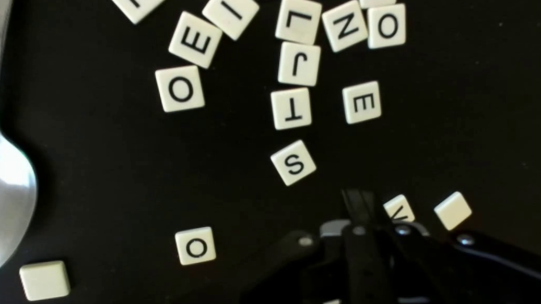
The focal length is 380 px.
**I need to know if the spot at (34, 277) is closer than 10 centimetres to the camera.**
No.

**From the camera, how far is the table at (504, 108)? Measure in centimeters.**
21.7

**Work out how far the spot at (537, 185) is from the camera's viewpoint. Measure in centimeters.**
23.8

